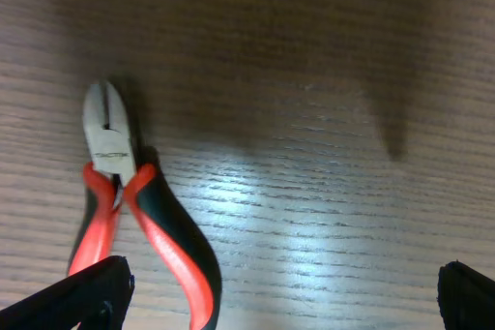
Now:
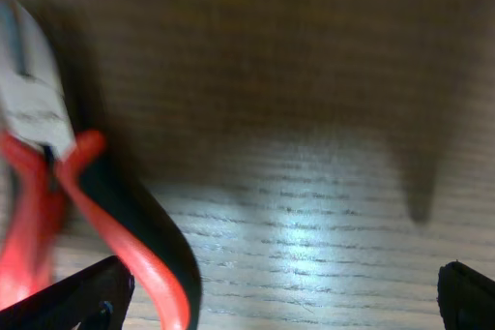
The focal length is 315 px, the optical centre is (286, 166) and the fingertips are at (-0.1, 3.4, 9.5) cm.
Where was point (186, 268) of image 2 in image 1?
[211, 269]
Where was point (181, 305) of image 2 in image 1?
[207, 299]
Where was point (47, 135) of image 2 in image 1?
[120, 168]
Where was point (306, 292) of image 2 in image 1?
[307, 290]
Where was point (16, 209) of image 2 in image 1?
[89, 222]
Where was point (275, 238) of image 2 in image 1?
[280, 245]
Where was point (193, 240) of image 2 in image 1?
[217, 246]
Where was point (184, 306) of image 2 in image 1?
[209, 300]
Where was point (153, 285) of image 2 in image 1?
[186, 282]
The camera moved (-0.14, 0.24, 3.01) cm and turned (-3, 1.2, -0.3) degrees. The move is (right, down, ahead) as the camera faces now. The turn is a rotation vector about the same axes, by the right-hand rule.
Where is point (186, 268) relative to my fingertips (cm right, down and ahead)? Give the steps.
Match in image 1: (211, 269)
Lens distortion: small
With the camera's turn undone = (211, 269) rotated by (3, -1.2, 0.3) degrees = (205, 251)
Shift in x = 205 - 186 = 19 px
Pixels from centre = 205 - 286 = -81 px
Depth = (focal length × move right - pixels from centre × move ahead) / shift = (315 × (-0.14) - (-81) × 3.01) / 19 = (-44.1 - (-243.81)) / 19 = 199.71 / 19 = 10.5 cm
Right of the camera = (x - centre x) × depth / focal length = (186 - 286) × 10.5 / 315 = -3.3 cm
Down from the camera = (y - centre y) × depth / focal length = (268 - 166) × 10.5 / 315 = 3.4 cm
Offset = (right, down, depth) - fingertips = (-3.3, 3.4, 10.5) - (-0.1, 3.4, 9.5) = (-3.2, 0.0, 1.0) cm
If I closed now, would that point be between the fingertips? maybe
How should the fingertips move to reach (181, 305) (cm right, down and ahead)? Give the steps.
Match in image 1: (207, 299)
Lens distortion: small
With the camera's turn undone = (207, 299) rotated by (3, -1.2, 0.3) degrees = (201, 280)
Shift in y = 280 - 305 = -25 px
Pixels from centre = 280 - 166 = 114 px
Depth = (focal length × move down - pixels from centre × move ahead) / shift = (315 × 0.24 - 114 × 3.01) / (-25) = (75.6 - 343.14) / (-25) = -267.54 / (-25) = 10.7 cm
Right of the camera = (x - centre x) × depth / focal length = (181 - 286) × 10.7 / 315 = -3.6 cm
Down from the camera = (y - centre y) × depth / focal length = (305 - 166) × 10.7 / 315 = 4.7 cm
Offset = (right, down, depth) - fingertips = (-3.6, 4.7, 10.7) - (-0.1, 3.4, 9.5) = (-3.5, 1.3, 1.2) cm
If I closed now, would that point be between the fingertips? no
